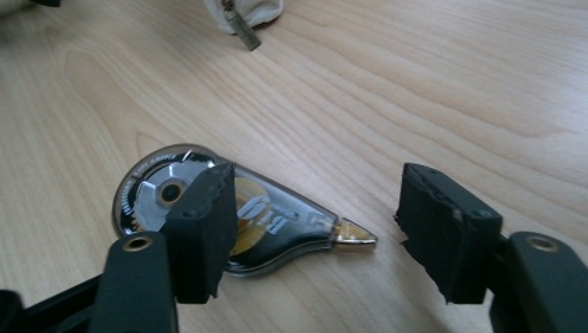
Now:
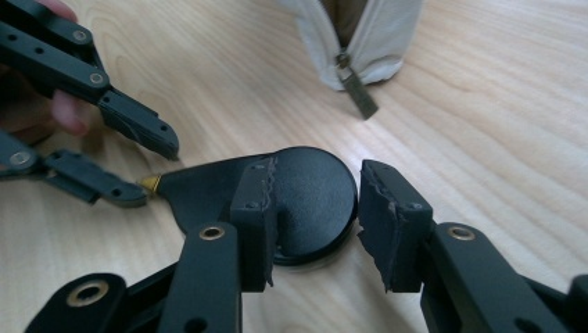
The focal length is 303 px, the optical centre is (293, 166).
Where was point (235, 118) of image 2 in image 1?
[150, 61]
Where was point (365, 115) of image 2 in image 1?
[250, 47]
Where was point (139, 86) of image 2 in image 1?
[67, 48]
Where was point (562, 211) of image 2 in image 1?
[373, 89]
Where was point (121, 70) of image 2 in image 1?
[50, 37]
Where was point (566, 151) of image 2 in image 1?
[383, 55]
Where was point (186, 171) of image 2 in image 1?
moved
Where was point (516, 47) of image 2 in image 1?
out of view
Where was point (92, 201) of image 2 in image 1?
moved
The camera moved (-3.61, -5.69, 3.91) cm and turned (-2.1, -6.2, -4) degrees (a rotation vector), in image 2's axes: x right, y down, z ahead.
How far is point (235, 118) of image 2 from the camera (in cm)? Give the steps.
Match in image 1: (150, 61)
Lens distortion: small
Corrected for the turn = (150, 61) rotated by (2.1, 6.2, 4) degrees = (194, 45)
Disparity in y = 45 - 118 = -73 px
Pixels from centre = 45 - 166 = -121 px
Depth = (focal length * move down - pixels from centre * move ahead) / disparity = (303 * (-5.69) - (-121) * 3.91) / (-73) = (-1724.07 - (-473.11)) / (-73) = -1250.96 / (-73) = 17.1 cm
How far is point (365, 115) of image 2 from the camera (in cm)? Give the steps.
Match in image 1: (250, 47)
Lens distortion: small
Corrected for the turn = (250, 47) rotated by (2.1, 6.2, 4) degrees = (291, 33)
Disparity in y = 33 - 115 = -82 px
Pixels from centre = 33 - 166 = -133 px
Depth = (focal length * move down - pixels from centre * move ahead) / disparity = (303 * (-5.69) - (-133) * 3.91) / (-82) = (-1724.07 - (-520.03)) / (-82) = -1204.04 / (-82) = 14.7 cm
